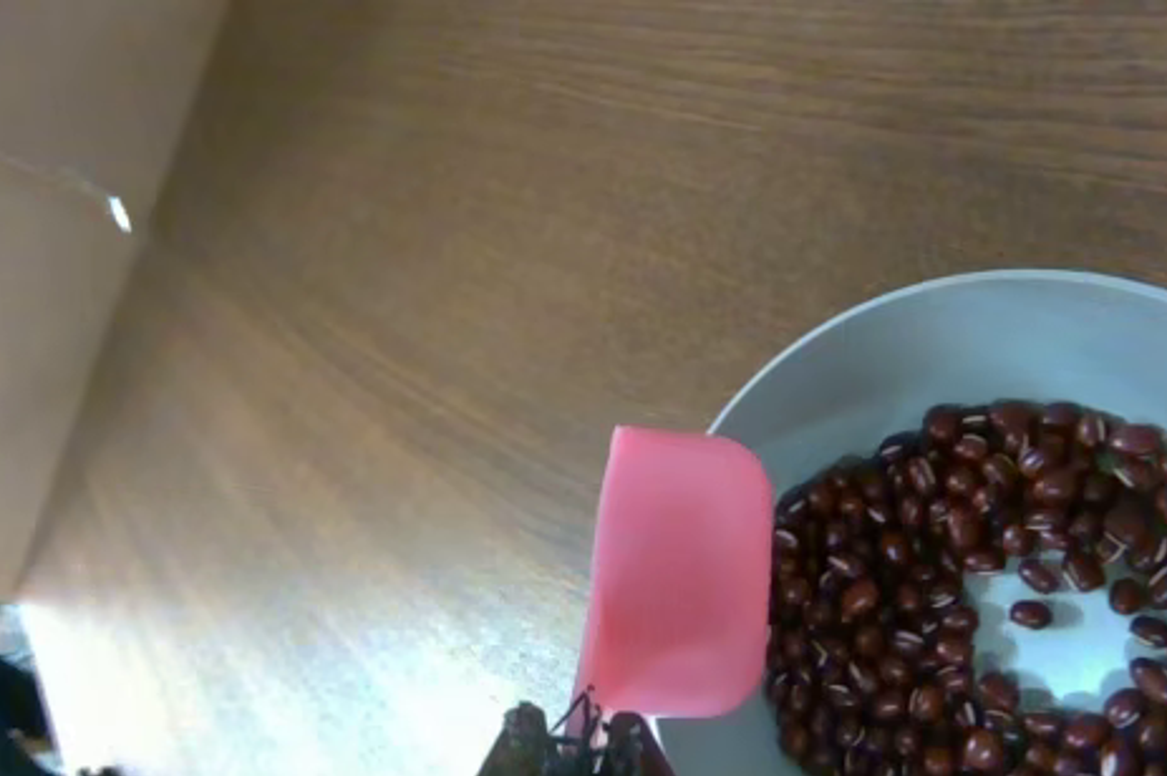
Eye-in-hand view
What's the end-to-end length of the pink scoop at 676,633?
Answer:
The physical length of the pink scoop at 676,633 comes to roughly 3.9 cm.
